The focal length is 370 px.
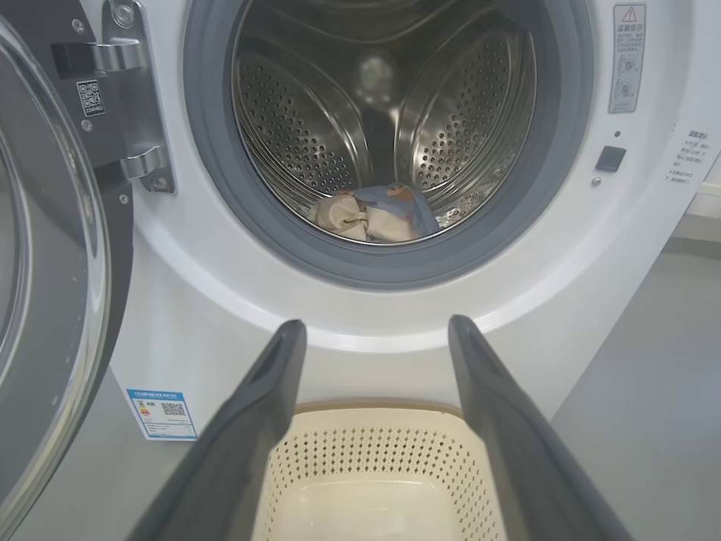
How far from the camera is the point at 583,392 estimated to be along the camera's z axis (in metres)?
0.657

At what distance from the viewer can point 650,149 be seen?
0.301 meters

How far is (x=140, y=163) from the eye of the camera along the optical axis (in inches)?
11.23

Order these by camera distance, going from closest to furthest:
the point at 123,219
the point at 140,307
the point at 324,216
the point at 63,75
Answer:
1. the point at 63,75
2. the point at 123,219
3. the point at 140,307
4. the point at 324,216

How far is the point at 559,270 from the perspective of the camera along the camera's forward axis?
375 mm

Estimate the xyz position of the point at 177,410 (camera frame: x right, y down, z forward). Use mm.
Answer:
(-229, 176, 474)

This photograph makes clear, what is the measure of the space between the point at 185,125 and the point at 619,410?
0.792m

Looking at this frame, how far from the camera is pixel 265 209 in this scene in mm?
348

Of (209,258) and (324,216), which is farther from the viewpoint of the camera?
(324,216)

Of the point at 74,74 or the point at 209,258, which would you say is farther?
the point at 209,258

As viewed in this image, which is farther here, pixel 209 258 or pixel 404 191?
pixel 404 191

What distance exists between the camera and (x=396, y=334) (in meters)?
0.429

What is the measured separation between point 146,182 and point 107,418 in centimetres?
42.3

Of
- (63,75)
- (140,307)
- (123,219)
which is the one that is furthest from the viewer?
(140,307)

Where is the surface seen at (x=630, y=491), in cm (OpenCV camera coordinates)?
(40.5, 33.4, 51.2)

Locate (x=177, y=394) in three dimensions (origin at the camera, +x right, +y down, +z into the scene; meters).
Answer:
(-0.220, 0.149, 0.455)

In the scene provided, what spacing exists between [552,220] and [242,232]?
30.5cm

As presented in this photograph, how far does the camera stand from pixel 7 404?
0.172 metres

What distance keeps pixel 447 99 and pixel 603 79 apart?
1.126ft

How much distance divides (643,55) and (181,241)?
43.1 centimetres

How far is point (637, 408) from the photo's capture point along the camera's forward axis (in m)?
0.635

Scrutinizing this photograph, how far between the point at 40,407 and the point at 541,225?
0.392m

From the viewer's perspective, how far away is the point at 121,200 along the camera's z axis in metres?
0.272
